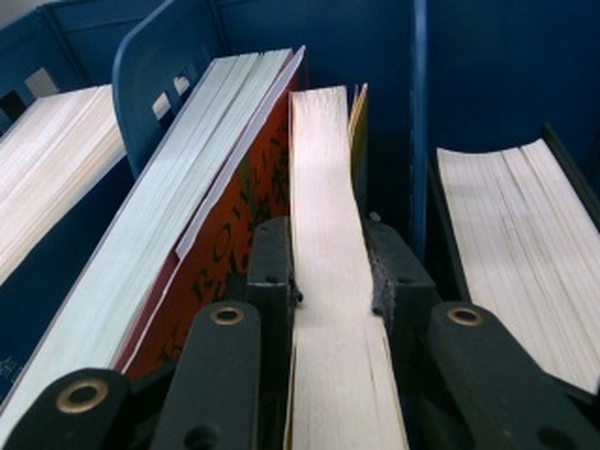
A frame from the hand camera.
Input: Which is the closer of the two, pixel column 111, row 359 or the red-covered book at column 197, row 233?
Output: Pixel column 111, row 359 is in front.
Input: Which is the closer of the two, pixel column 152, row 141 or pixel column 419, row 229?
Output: Pixel column 419, row 229 is in front.
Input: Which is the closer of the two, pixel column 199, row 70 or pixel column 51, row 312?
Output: Pixel column 51, row 312 is in front.
